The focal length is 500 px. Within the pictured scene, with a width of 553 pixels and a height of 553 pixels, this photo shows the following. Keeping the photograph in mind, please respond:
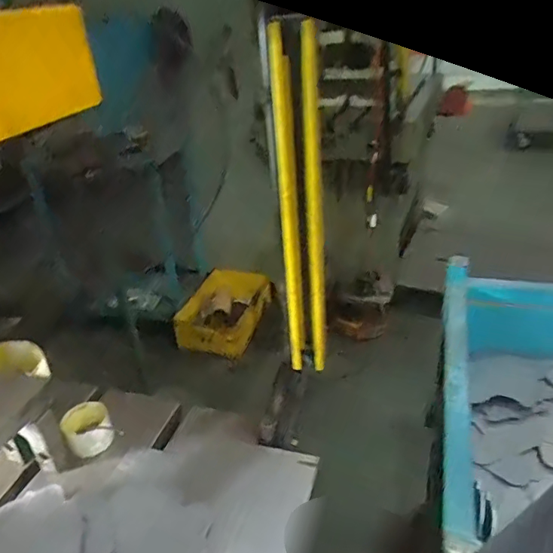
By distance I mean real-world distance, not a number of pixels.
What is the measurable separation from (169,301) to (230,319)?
326 millimetres

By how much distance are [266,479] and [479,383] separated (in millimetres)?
586

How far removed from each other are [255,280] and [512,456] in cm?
154.8

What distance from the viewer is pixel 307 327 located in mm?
775

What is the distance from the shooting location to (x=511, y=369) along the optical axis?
1098mm

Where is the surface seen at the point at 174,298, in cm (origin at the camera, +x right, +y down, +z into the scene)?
(-50.8, 11.1, 247.6)

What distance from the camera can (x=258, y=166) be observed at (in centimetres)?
166.4

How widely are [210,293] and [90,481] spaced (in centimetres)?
175.6

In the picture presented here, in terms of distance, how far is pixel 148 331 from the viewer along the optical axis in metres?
2.126

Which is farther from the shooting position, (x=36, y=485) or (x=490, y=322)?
(x=490, y=322)

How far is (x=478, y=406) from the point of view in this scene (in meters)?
1.012

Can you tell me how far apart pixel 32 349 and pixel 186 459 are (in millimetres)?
323

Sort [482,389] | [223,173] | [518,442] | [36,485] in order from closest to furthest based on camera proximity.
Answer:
1. [36,485]
2. [518,442]
3. [482,389]
4. [223,173]

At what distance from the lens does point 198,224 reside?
2.167 metres

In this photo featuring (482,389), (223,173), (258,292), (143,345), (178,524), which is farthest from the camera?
(258,292)

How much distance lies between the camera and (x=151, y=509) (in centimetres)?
63.2

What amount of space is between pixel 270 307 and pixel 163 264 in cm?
56.2

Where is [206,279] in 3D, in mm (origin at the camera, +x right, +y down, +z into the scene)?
(-341, 13, 2411)

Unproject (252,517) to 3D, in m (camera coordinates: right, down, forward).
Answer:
(-0.032, 0.311, 0.642)

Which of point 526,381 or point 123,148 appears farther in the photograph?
point 123,148

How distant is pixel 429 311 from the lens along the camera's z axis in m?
2.200

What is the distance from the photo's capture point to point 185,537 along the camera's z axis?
598 millimetres

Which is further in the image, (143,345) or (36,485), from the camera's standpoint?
(143,345)
